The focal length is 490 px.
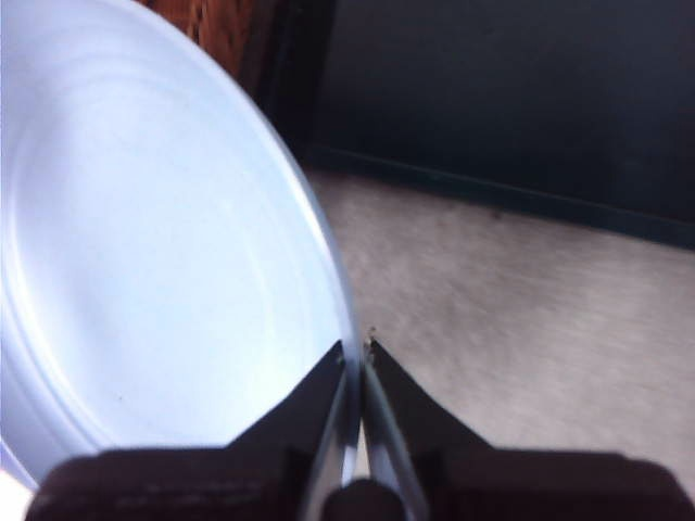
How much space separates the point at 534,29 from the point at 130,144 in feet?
0.611

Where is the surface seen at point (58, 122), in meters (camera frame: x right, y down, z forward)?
(-0.100, -0.046, 0.165)

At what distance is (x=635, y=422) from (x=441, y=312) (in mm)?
95

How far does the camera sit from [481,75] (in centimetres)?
24.2

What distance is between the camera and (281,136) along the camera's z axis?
298mm

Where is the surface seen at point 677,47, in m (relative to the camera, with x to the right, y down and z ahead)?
(0.133, -0.088, 0.203)

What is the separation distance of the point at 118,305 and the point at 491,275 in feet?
0.538

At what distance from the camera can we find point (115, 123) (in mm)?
157

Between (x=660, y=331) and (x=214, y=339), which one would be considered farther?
(x=660, y=331)

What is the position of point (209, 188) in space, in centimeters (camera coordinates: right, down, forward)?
(-4.5, -2.2, 15.0)

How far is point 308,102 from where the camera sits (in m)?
0.290

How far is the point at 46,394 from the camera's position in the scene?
200 mm

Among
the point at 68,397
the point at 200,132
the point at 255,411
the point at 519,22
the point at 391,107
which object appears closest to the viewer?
the point at 200,132

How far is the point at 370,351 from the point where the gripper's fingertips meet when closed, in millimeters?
13

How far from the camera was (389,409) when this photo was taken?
92mm

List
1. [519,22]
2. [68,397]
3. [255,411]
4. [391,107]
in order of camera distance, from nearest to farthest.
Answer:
[255,411] → [68,397] → [519,22] → [391,107]

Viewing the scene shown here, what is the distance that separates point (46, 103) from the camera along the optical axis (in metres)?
0.162

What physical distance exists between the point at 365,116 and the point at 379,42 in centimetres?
4.1

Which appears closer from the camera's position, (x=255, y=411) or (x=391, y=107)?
(x=255, y=411)

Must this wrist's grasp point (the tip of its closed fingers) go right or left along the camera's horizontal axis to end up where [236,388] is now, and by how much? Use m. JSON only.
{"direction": "left", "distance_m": 0.041}

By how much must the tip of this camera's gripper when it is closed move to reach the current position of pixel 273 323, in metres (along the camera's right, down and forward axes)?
(-0.026, -0.005, 0.023)

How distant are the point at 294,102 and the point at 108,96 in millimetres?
154

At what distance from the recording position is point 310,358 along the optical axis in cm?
15.1

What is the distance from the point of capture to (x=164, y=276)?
0.171m

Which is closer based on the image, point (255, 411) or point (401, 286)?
point (255, 411)

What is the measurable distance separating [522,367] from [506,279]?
0.137ft

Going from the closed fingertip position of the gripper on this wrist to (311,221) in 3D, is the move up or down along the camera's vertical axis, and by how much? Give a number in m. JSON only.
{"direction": "up", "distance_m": 0.034}
